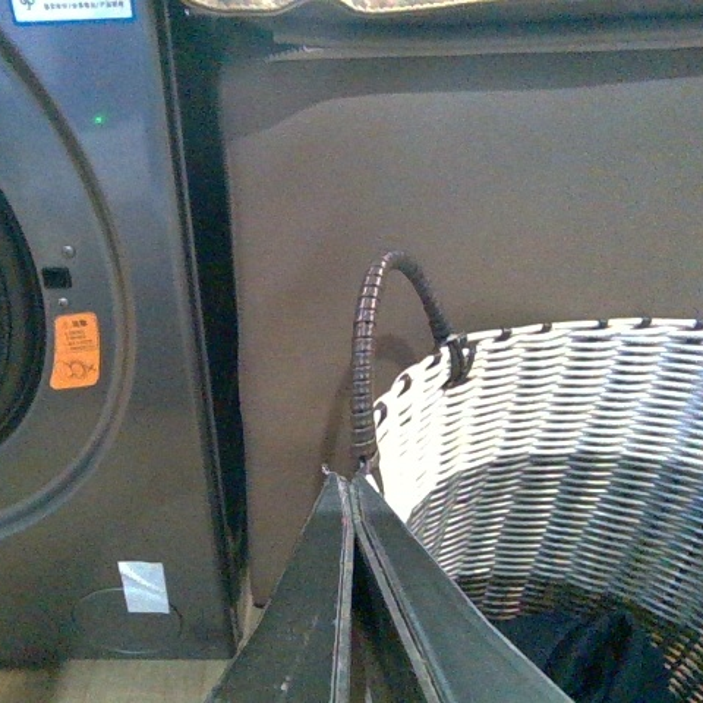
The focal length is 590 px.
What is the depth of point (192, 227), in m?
0.389
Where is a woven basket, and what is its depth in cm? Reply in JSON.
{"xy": [574, 426], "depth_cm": 44.9}
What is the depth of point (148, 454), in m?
0.470
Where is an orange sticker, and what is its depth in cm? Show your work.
Position in the image: (75, 352)
Edge pixels: (53, 350), (100, 350)
Apparent size = 100 - 53 = 47 px
True size ~ 3.5 cm
Depth = focal length * true size / apparent size = 590 * 3.5 / 47 = 43.9 cm
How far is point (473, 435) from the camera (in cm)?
42.7
